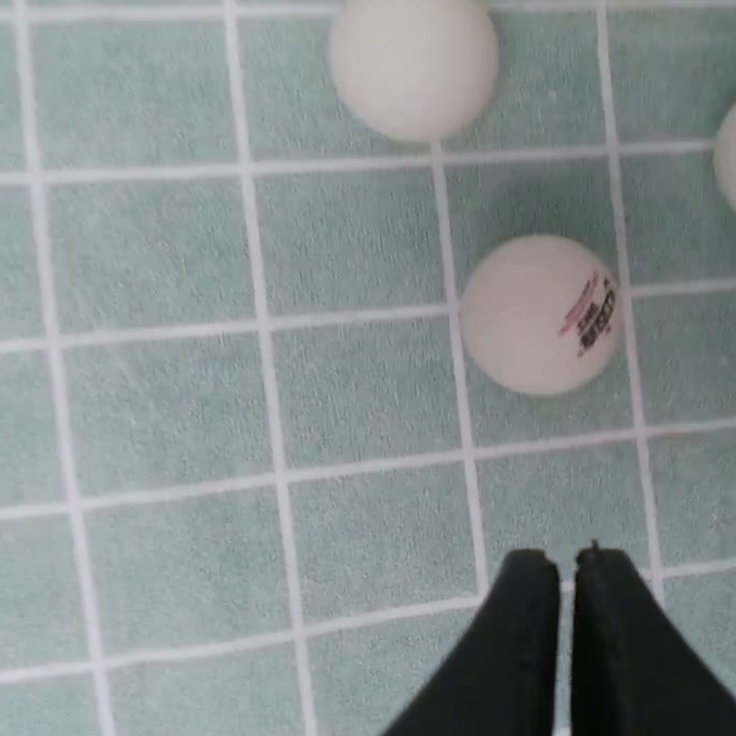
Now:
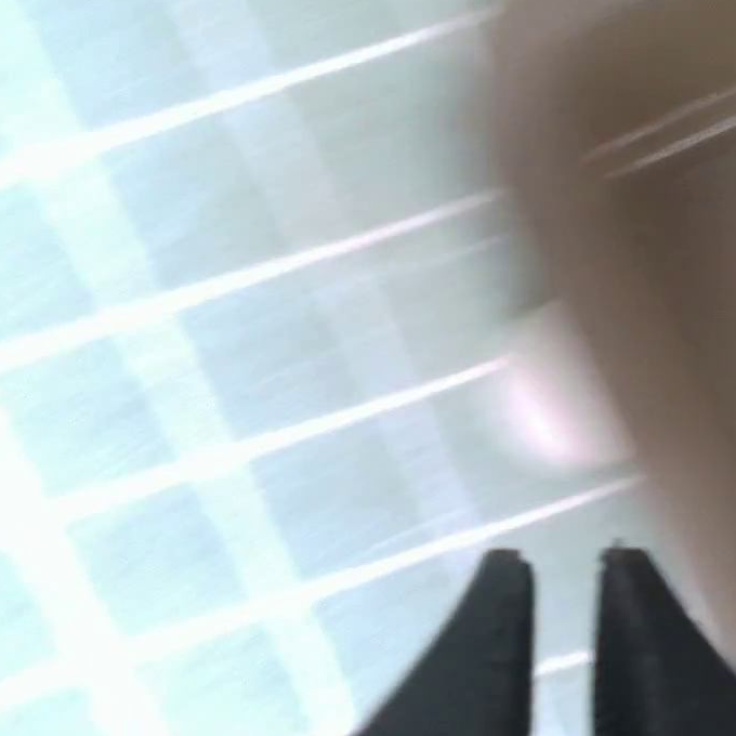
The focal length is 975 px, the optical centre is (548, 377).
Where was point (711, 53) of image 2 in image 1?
out of view
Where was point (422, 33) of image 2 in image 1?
out of view
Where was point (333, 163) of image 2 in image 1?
out of view
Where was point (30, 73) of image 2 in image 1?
out of view
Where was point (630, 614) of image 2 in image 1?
on the gripper
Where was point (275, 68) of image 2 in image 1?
out of view
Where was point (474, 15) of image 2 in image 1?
out of view
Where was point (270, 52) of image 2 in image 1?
out of view
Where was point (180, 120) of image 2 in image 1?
out of view
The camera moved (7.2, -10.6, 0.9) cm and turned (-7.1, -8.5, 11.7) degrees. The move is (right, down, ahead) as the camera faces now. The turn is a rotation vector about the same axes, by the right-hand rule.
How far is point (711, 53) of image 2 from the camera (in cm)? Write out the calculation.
In image 1: out of view, so can't triangulate
Depth ≈ 22.8 cm
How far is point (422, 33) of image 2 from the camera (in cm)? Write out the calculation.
In image 1: out of view, so can't triangulate
Depth ≈ 22.6 cm
